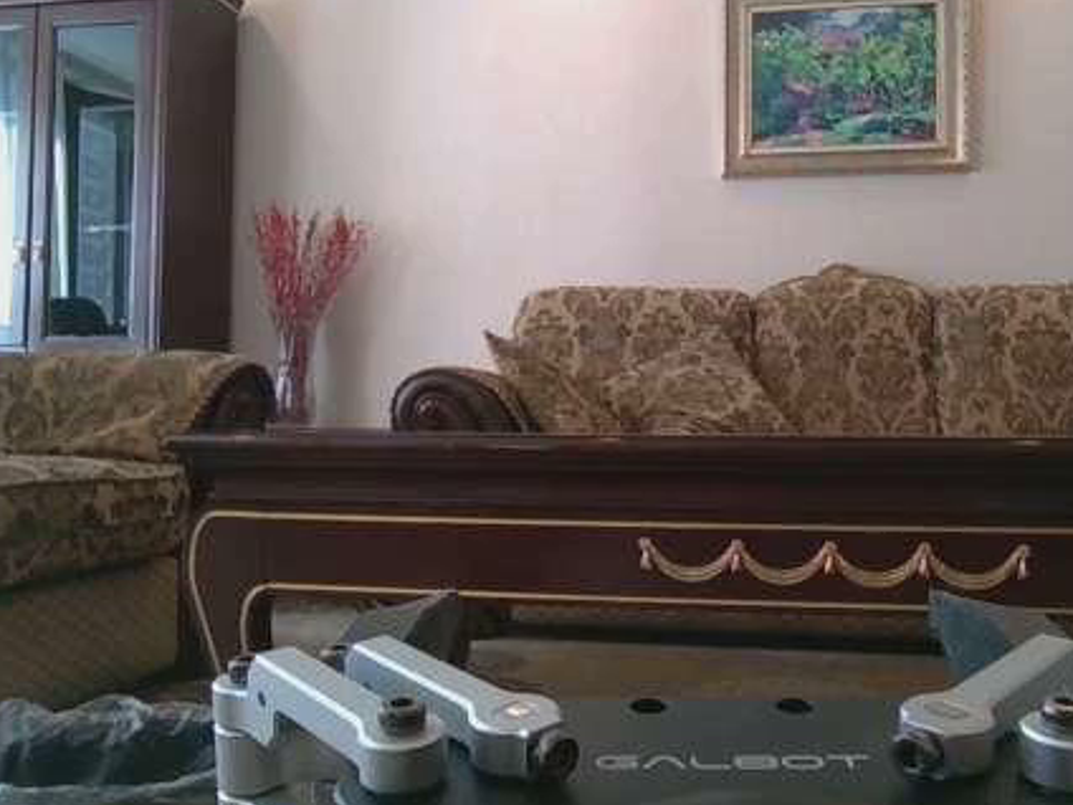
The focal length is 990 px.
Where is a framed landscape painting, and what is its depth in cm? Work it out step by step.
Location: (849, 72)
Opposite edges: (728, 77), (970, 72)
Span in the image = √((970 - 728)² + (77 - 72)²) = 242 px
True span ≈ 76.7 cm
Depth = focal length × true span / span in the image = 990 × 76.7 / 242 = 313.8 cm
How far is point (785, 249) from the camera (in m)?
3.190
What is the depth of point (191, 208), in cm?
325.6
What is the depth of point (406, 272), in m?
3.390
